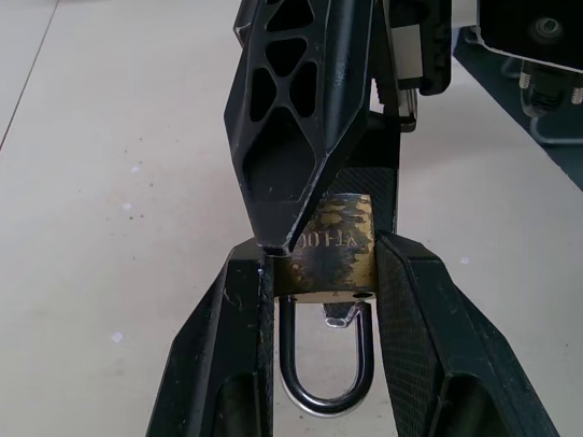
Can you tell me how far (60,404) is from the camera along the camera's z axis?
0.623 ft

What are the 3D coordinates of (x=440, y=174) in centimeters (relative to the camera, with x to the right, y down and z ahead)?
(9.7, -2.9, 27.9)

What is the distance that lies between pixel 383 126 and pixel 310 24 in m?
0.054

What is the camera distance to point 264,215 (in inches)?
3.28

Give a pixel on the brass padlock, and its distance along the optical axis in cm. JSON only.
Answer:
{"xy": [335, 256], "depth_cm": 9.0}

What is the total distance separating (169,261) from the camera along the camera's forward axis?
241 millimetres

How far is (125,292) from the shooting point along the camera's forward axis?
0.228 meters

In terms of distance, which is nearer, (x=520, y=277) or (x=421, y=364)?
(x=421, y=364)

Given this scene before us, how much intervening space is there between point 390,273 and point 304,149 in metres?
0.029

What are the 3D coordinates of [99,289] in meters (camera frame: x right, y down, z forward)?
(-0.105, 0.039, 0.230)

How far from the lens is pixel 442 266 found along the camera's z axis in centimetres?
7.6

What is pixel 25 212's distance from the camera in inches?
10.65

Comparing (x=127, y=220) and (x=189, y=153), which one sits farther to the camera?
(x=189, y=153)

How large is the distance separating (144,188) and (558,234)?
25.7 centimetres

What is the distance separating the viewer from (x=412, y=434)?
0.230 ft

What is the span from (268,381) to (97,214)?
9.33 inches

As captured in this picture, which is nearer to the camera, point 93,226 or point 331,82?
point 331,82

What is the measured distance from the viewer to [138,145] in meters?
0.312
